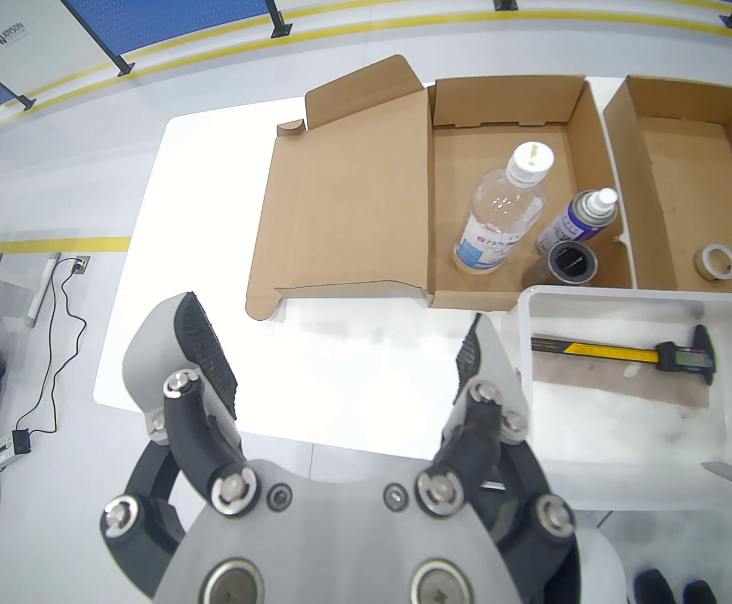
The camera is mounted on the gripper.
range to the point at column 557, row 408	31.6 centimetres
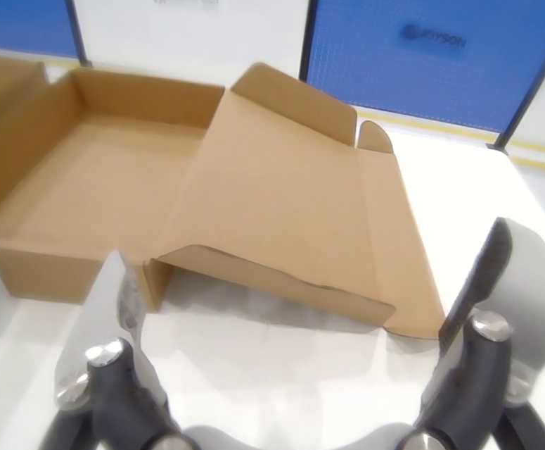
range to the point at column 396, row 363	27.9 centimetres
